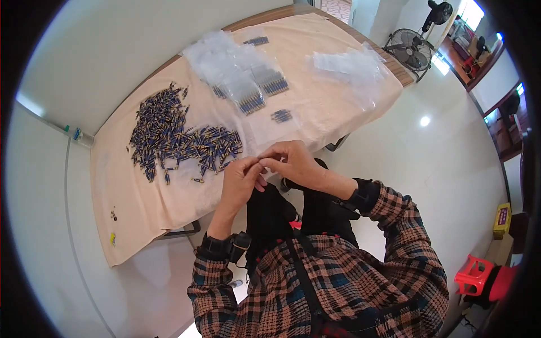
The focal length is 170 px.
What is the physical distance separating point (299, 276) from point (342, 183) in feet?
0.58

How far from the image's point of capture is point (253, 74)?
434 millimetres

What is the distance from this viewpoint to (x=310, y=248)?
406 millimetres

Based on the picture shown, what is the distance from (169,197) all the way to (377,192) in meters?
0.50

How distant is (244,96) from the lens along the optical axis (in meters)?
0.43

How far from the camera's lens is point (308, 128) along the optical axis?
39.8cm

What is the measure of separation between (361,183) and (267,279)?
26.2 cm

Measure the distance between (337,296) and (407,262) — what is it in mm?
121

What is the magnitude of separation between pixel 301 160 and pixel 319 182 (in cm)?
5.0

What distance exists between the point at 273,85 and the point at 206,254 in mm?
446

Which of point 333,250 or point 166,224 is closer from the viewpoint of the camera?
point 333,250

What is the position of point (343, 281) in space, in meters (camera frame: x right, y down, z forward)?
(0.115, 0.173, 0.216)

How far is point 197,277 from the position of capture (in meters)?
0.29

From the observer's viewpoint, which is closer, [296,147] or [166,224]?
[296,147]

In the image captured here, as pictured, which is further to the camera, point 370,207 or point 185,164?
point 185,164

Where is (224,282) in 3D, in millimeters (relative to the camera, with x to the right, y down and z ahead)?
(-101, 240, 310)

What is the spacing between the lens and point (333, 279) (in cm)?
22.5

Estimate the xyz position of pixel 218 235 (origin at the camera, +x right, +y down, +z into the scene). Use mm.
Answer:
(-96, 116, 293)

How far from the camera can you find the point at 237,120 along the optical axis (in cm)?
42.6

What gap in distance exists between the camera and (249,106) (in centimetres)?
42.8

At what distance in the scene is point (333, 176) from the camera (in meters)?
0.29
